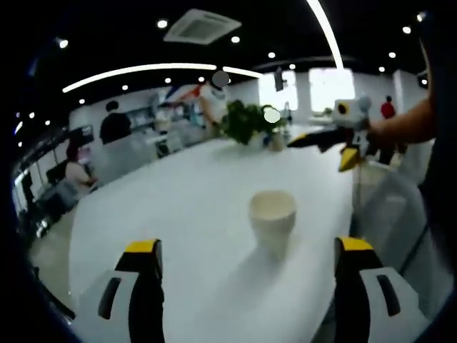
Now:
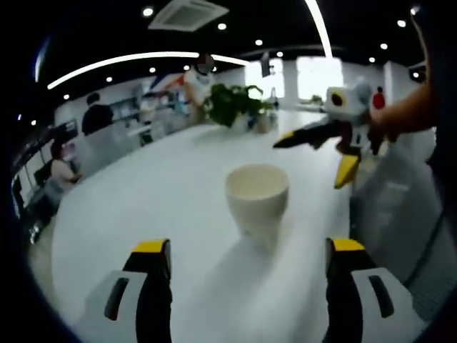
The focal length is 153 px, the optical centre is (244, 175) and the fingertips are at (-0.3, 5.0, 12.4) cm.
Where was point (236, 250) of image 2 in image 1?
[251, 259]
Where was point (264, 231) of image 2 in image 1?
[276, 243]
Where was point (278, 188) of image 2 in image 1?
[287, 210]
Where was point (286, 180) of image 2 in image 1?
[294, 203]
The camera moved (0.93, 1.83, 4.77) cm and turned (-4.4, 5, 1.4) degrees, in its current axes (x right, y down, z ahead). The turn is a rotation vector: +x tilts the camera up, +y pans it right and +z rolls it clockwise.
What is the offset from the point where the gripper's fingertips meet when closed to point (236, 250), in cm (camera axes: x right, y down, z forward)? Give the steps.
Match in image 1: (251, 259)
Lens distortion: too large to triangulate
Estimated depth ≈ 21.3 cm
Right of the camera ≈ -1.1 cm
Down from the camera ≈ 11.4 cm
Offset = (right, down, depth) − fingertips = (-1.1, 11.4, 21.3) − (-0.3, 5.0, 12.4) = (-0.8, 6.4, 8.9) cm
Between the fingers? no
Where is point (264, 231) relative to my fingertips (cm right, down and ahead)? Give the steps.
Match in image 1: (276, 243)
Lens distortion: small
With the camera's turn undone = (276, 243) rotated by (4.4, -5, -1.4) degrees = (263, 228)
Disparity in y = 228 − 231 = -3 px, too small to triangulate
Estimated depth ≈ 15.8 cm
Right of the camera ≈ 2.2 cm
Down from the camera ≈ 6.1 cm
Offset = (right, down, depth) − fingertips = (2.2, 6.1, 15.8) − (-0.3, 5.0, 12.4) = (2.5, 1.1, 3.4) cm
Between the fingers? no
